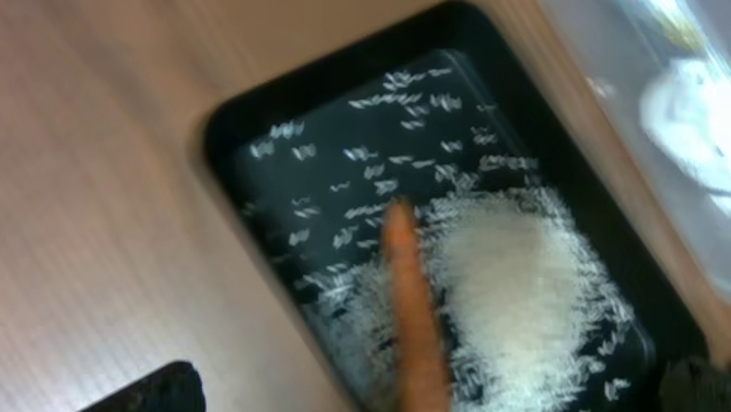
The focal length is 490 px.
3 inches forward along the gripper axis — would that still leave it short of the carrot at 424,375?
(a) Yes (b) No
a
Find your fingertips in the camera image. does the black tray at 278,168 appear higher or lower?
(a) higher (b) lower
a
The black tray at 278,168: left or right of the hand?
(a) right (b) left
b
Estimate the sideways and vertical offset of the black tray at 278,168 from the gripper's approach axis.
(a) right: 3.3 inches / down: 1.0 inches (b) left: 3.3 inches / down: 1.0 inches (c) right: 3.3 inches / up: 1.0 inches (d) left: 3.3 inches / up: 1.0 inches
b
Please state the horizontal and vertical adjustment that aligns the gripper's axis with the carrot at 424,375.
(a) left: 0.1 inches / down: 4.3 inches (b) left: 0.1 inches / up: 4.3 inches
a
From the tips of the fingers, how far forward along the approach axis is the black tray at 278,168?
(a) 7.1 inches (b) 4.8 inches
a
